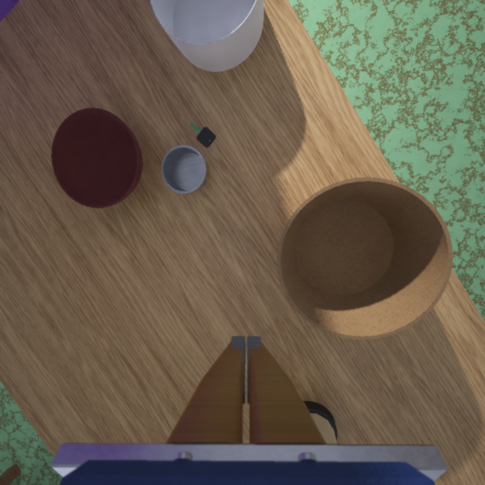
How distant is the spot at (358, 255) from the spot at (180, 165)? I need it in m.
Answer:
0.321
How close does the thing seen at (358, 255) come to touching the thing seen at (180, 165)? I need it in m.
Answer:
0.149
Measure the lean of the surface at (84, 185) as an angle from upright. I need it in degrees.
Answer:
35
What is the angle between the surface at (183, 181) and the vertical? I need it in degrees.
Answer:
89
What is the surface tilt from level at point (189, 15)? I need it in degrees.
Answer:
0
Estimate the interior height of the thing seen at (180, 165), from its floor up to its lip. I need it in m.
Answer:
0.028
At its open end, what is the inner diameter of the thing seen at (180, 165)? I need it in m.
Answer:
0.066
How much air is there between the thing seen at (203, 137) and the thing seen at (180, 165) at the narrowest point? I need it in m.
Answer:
0.013
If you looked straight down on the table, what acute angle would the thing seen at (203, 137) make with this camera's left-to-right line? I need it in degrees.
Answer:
42
